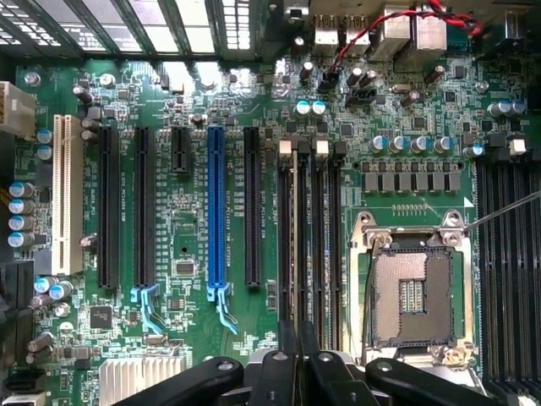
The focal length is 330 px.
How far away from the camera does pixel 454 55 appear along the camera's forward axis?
210 millimetres

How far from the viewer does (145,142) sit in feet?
0.62

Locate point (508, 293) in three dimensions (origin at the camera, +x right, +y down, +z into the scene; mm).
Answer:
(148, 54, 204)

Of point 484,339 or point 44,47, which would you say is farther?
point 484,339

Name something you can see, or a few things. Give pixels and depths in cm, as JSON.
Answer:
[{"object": "open CPU socket", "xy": [414, 292], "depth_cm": 20.1}, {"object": "ram", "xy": [293, 271], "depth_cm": 19.4}]

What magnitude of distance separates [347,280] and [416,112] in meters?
0.11

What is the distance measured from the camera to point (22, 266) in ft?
0.59

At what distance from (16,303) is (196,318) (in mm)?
95

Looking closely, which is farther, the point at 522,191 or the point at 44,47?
the point at 522,191

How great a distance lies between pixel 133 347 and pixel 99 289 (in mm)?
39

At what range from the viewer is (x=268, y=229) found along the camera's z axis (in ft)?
0.65

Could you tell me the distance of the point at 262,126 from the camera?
0.659 feet

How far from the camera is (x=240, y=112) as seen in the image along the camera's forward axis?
200 millimetres

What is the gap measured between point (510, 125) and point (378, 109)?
0.287ft

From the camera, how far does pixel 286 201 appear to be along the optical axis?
7.81 inches

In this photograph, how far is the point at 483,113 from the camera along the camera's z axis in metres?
0.21

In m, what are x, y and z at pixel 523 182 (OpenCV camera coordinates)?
(0.159, -0.015, 0.206)
